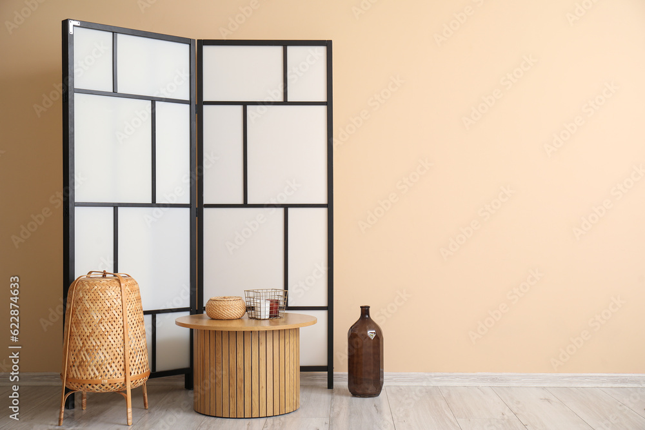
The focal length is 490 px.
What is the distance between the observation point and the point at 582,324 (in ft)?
10.9

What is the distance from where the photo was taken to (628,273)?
3.32m

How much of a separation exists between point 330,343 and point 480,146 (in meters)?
1.66

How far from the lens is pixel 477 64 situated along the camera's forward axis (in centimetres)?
338

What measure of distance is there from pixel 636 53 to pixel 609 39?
21 centimetres

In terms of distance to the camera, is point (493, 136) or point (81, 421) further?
point (493, 136)

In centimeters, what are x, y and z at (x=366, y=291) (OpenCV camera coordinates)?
(29, 52, 335)

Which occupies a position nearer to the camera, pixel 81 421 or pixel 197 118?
pixel 81 421

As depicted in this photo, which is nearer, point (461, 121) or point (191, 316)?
point (191, 316)

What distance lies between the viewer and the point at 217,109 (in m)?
3.21

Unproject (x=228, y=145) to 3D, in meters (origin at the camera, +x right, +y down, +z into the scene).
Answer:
(-0.61, -0.45, 3.20)

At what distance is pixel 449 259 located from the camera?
3.35 metres

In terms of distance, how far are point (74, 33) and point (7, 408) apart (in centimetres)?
218

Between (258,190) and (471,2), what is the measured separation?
6.39ft

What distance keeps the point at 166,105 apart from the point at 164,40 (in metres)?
0.41

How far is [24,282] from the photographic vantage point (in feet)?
11.0

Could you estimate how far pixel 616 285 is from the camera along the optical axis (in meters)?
3.32

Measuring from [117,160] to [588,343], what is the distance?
3.25 m

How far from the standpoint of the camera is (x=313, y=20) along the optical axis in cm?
341

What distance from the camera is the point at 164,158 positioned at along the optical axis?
309cm

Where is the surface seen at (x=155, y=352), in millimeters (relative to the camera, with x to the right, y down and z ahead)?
(-1021, 842, 3025)
